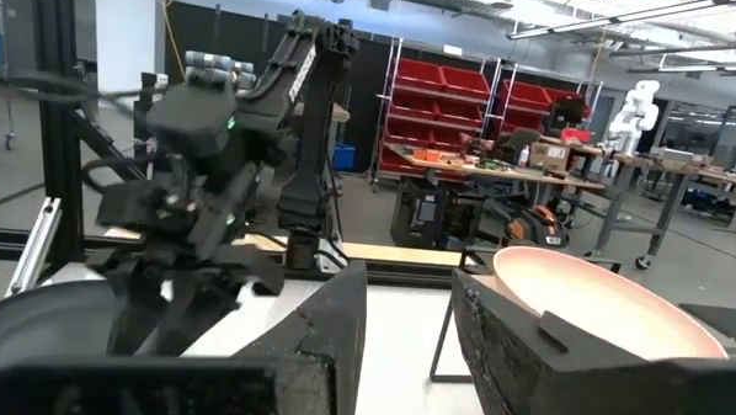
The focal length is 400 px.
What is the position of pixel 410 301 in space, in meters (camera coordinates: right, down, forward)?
(0.068, 0.151, 0.645)

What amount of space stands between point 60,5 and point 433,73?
11.503ft

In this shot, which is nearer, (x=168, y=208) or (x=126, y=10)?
(x=168, y=208)

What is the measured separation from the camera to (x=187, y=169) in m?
0.30

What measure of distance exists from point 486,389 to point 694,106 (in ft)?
18.84

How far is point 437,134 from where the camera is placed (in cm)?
378.0

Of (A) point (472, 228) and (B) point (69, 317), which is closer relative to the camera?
(B) point (69, 317)

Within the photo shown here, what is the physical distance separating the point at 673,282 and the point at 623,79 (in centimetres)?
272.4

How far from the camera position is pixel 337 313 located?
74 millimetres

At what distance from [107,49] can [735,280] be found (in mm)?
5974

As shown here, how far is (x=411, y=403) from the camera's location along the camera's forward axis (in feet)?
1.44

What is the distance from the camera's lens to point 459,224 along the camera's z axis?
9.552 ft

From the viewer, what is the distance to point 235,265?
0.29 m

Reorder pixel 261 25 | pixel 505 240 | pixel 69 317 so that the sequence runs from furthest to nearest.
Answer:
1. pixel 261 25
2. pixel 505 240
3. pixel 69 317

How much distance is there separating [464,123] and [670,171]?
1.68 metres

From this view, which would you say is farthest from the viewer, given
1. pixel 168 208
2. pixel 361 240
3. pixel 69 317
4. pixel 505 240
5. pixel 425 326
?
pixel 361 240

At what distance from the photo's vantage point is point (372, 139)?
3.76m

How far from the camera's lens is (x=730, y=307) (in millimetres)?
2756

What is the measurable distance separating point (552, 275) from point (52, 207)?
648 millimetres

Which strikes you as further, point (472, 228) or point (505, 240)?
point (472, 228)

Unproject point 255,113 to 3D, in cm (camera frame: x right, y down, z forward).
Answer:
(-10.7, -8.8, 37.4)

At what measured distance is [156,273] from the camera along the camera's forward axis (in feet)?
0.97

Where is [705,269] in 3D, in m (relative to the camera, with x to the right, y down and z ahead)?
(2.862, 0.521, 3.366)
